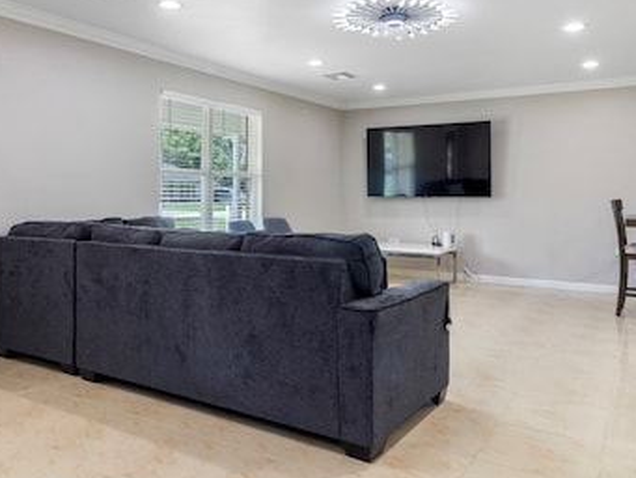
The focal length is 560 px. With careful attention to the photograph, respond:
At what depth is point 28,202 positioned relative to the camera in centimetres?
400

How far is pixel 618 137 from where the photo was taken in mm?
6430

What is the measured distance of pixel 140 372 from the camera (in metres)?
3.09

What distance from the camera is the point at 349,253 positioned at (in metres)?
2.51

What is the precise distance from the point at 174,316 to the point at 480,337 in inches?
102

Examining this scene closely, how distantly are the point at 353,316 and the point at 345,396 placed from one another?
344 mm

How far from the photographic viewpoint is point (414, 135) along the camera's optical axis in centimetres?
739

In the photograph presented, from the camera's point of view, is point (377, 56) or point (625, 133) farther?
point (625, 133)

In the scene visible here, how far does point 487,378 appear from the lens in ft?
11.6

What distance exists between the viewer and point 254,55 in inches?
206

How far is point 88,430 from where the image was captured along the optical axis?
8.78 ft

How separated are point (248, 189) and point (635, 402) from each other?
4.35m

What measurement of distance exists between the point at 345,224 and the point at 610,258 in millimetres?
3316

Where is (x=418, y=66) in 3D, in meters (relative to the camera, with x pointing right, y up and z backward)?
(1.01, 1.77, -5.72)

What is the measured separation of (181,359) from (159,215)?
99.6 inches

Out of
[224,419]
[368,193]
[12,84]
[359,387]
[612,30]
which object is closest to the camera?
[359,387]

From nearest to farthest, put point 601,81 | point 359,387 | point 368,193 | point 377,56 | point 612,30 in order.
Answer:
point 359,387 → point 612,30 → point 377,56 → point 601,81 → point 368,193

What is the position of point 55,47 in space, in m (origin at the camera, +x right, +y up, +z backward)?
(-2.01, 1.46, -4.11)

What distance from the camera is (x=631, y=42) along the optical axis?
4.88 m

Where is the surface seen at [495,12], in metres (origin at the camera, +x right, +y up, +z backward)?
(1.27, 1.64, -4.06)

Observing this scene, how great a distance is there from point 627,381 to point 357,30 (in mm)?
2946

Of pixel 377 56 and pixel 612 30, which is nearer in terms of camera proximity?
pixel 612 30

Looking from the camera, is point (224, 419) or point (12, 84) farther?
point (12, 84)
